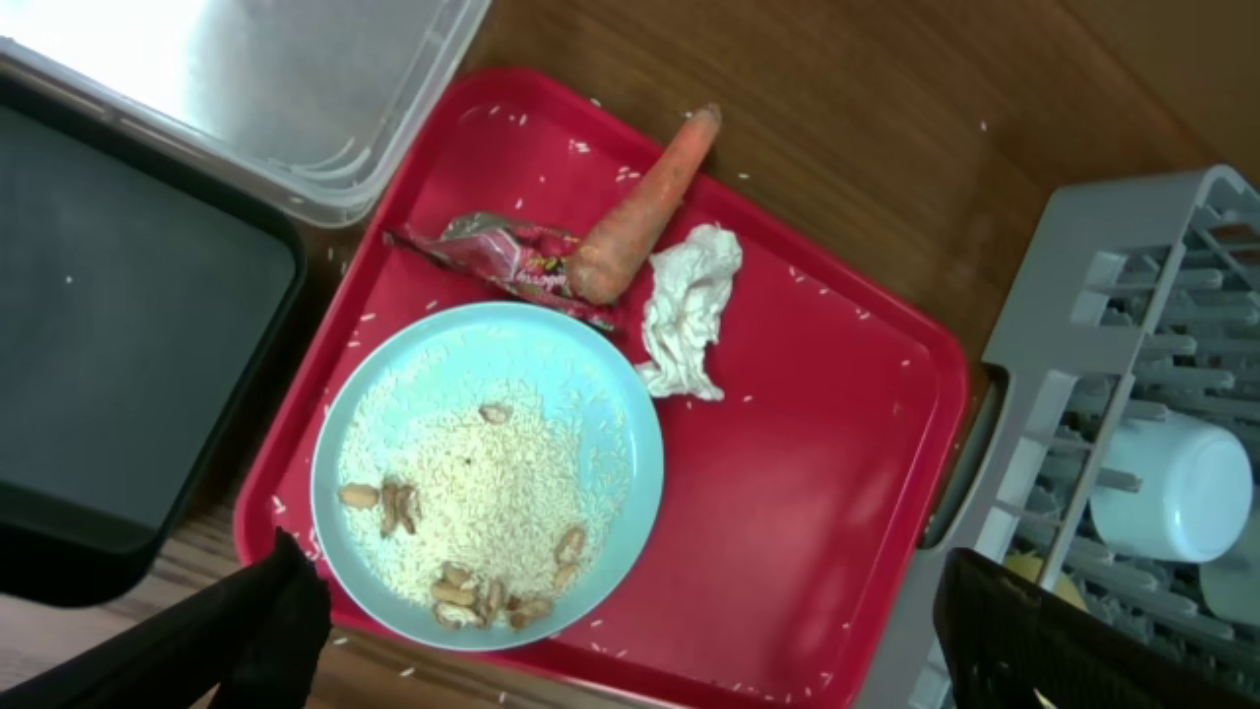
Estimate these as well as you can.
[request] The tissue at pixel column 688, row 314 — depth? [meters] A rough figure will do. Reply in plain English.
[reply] Looking through the camera, the tissue at pixel column 688, row 314 is about 0.36 meters away.
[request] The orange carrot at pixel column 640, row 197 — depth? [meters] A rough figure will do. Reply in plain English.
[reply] Looking through the camera, the orange carrot at pixel column 640, row 197 is about 0.34 meters away.
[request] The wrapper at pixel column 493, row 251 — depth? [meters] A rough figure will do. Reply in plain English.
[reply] Looking through the camera, the wrapper at pixel column 493, row 251 is about 0.34 meters away.
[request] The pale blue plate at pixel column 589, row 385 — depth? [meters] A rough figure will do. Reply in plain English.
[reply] Looking through the camera, the pale blue plate at pixel column 589, row 385 is about 0.36 meters away.
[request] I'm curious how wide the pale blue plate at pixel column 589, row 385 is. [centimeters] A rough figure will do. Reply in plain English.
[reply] The real-world width of the pale blue plate at pixel column 589, row 385 is close to 18 centimeters.
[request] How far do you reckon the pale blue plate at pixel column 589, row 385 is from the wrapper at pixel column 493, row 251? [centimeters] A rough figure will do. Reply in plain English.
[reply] Straight-line distance, the pale blue plate at pixel column 589, row 385 to the wrapper at pixel column 493, row 251: 9 centimeters.
